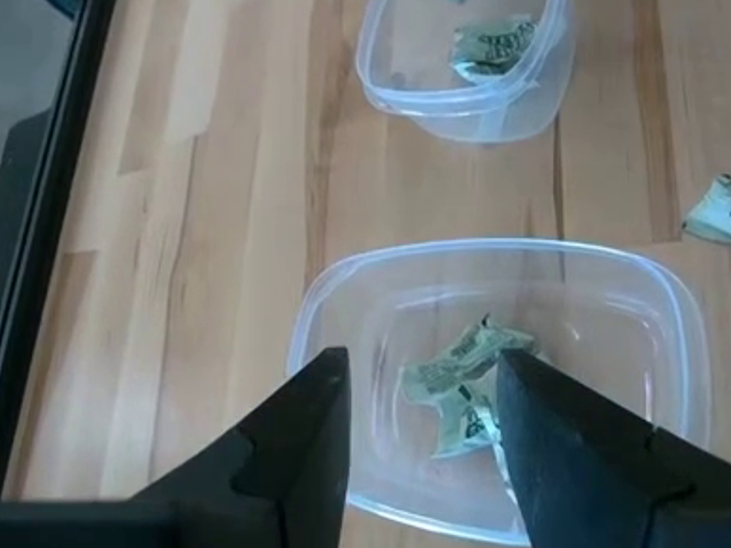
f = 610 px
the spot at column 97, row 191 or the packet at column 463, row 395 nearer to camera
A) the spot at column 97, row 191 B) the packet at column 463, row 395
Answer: B
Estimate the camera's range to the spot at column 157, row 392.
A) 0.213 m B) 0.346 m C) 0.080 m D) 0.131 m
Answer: B
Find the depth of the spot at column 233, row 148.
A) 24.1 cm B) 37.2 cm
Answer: B
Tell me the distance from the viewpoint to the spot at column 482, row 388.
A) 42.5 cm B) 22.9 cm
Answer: B
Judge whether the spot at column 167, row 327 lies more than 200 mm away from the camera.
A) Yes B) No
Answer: A
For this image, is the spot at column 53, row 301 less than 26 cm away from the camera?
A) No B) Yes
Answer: A
